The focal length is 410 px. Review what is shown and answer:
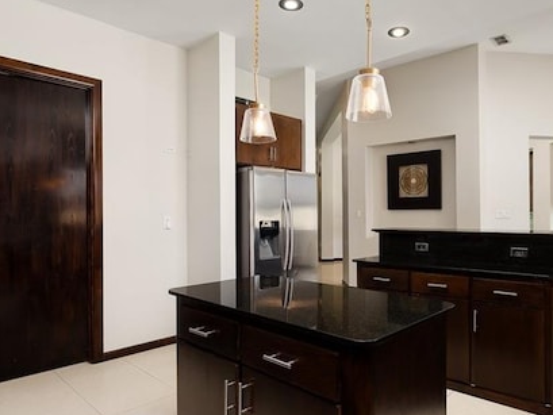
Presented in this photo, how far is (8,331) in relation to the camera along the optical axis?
3.44m

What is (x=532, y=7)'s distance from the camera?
3.39 meters

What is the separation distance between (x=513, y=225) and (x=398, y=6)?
3265 millimetres

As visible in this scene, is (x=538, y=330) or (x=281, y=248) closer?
(x=538, y=330)

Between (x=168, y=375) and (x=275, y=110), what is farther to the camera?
(x=275, y=110)

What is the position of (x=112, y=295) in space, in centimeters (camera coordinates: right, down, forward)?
(-147, 81, 389)

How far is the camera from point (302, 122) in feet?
16.1

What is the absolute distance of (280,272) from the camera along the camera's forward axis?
4.28 m

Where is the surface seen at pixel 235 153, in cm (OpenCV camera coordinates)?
(-38, -53, 415)

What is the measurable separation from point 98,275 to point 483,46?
5072 mm

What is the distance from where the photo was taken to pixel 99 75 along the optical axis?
12.7ft

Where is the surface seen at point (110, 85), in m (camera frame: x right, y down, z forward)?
(-1.48, -1.10, 3.92)

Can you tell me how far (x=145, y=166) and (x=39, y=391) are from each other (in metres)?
2.04

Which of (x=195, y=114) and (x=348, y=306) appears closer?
(x=348, y=306)

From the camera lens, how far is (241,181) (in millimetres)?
4218

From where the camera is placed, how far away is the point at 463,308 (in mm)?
2691

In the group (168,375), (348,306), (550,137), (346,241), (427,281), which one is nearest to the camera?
(348,306)

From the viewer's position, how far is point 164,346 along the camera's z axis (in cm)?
417

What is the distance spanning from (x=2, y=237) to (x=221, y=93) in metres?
2.15

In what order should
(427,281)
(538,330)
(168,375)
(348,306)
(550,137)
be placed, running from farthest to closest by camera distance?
(550,137)
(168,375)
(427,281)
(538,330)
(348,306)

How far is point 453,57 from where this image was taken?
5153 millimetres

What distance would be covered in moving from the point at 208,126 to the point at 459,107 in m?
3.24

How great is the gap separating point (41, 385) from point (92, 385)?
0.40 metres
